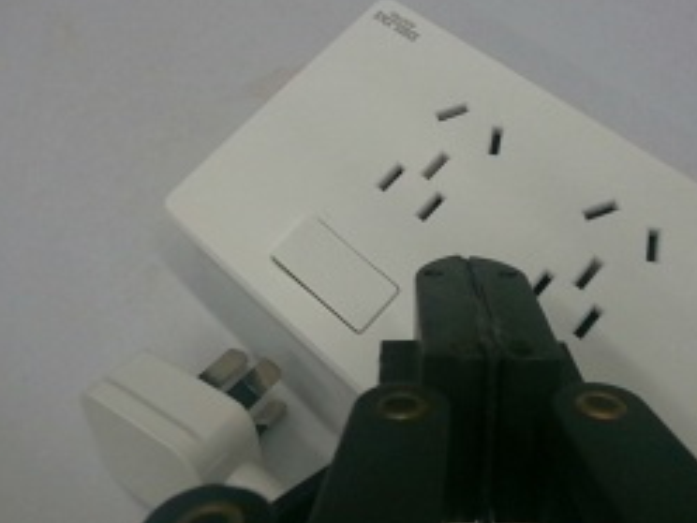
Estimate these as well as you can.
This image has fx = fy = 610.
viewer distance to the spot at <600, 184>:
0.136 meters
viewer distance to the spot at <498, 513>:
0.076 meters
viewer distance to the spot at <77, 82>:
0.214 meters
viewer distance to the spot at <234, 358>:
0.157 meters
viewer distance to the spot at <167, 63>:
0.210 meters
viewer distance to the spot at <265, 355>:
0.162 meters
